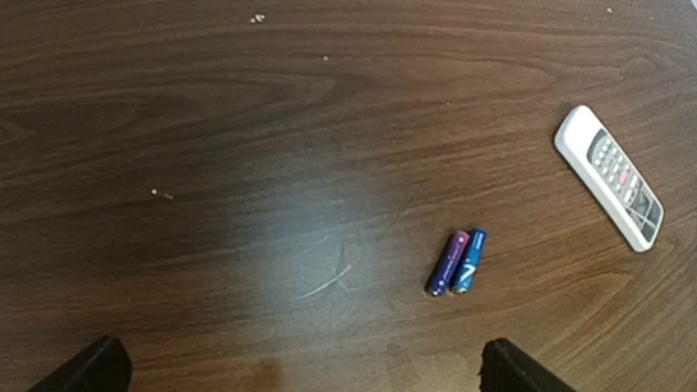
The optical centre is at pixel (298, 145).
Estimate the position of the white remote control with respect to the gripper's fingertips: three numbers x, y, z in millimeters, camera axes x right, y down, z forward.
(227, -56, 199)
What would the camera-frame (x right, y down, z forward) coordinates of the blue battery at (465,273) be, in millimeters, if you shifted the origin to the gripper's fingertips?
(100, 25, 150)
